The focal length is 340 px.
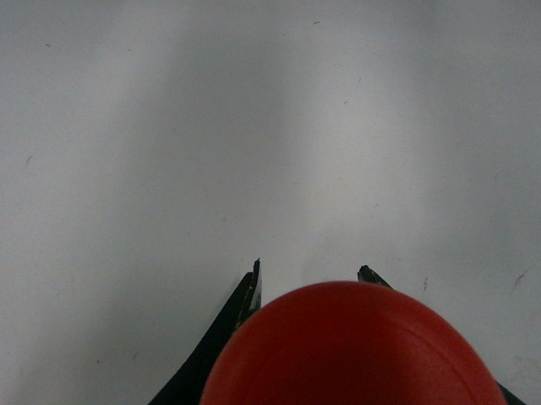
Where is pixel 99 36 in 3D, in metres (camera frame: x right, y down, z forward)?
(-0.082, -0.080, 0.157)

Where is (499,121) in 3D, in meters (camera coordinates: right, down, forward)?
(0.092, -0.037, 0.140)

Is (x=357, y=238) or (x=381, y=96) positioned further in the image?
(x=381, y=96)

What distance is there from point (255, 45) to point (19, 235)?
0.122 meters

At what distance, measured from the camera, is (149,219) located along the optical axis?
0.121 m

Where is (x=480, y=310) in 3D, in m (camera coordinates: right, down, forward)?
(0.066, 0.033, 0.109)

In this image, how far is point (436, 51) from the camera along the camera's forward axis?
0.155 meters

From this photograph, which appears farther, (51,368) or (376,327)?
(51,368)

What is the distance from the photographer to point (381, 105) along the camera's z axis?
0.463 ft

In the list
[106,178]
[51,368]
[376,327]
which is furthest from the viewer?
[106,178]

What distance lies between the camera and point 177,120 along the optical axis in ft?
0.453

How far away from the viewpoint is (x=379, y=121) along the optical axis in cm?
13.8

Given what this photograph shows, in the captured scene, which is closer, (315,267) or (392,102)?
(315,267)

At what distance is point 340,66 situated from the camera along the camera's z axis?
0.150 meters

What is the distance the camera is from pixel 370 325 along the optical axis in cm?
6.0

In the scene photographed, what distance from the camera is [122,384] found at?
9.9 centimetres

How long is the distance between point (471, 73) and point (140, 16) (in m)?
0.155

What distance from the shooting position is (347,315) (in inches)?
2.41

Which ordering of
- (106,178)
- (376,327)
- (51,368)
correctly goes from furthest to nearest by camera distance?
(106,178) → (51,368) → (376,327)

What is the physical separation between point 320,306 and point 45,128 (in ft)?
0.445

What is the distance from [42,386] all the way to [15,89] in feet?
0.396

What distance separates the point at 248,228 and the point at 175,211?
2.7 centimetres

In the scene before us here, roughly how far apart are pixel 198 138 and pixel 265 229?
47 millimetres
